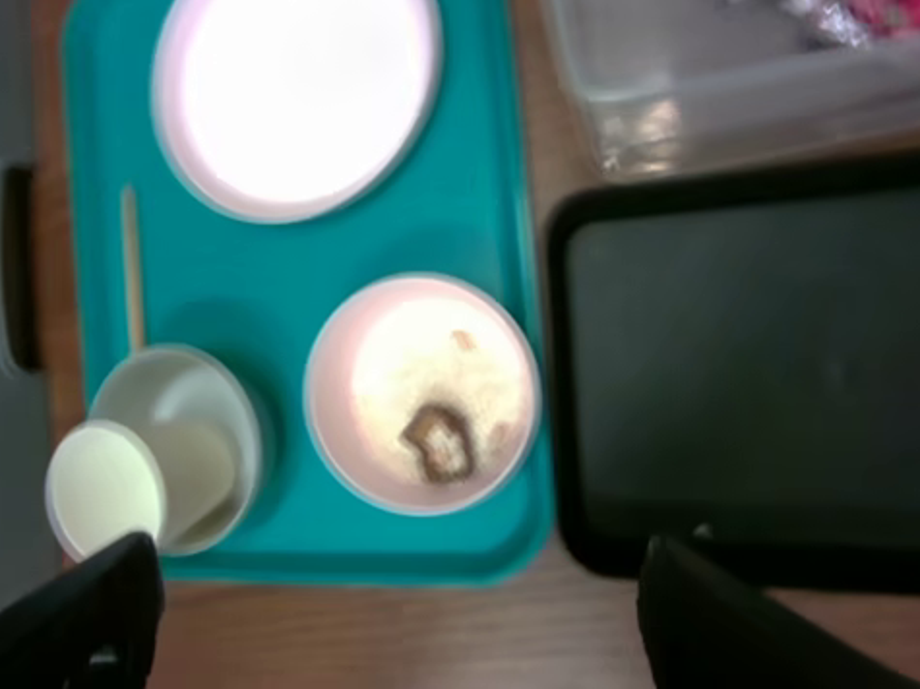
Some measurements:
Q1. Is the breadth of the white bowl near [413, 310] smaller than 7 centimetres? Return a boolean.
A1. False

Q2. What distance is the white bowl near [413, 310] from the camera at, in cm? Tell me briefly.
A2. That's 34.0 centimetres.

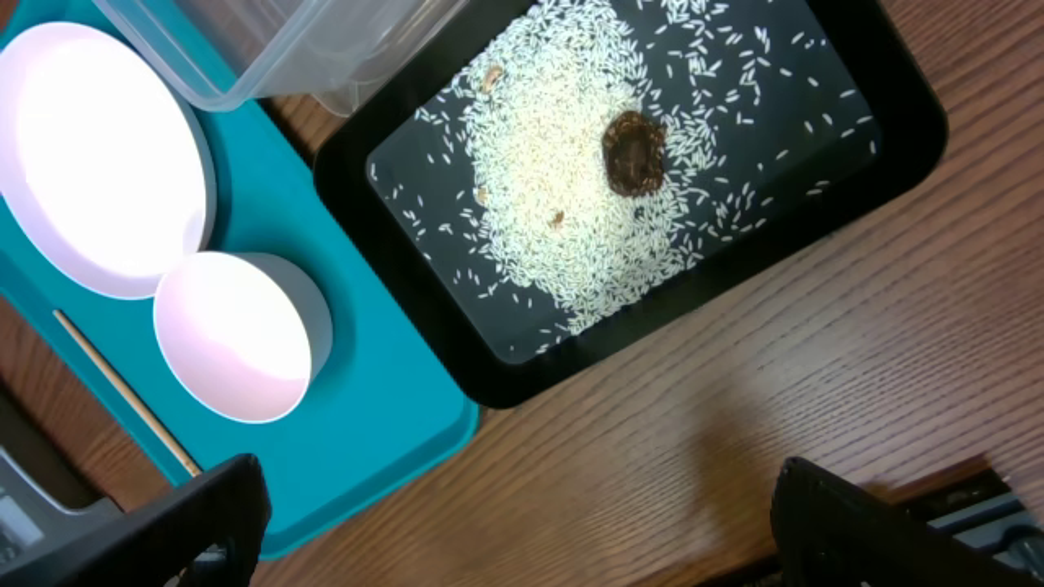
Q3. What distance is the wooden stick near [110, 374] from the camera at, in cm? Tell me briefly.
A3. That's 44.7 centimetres.

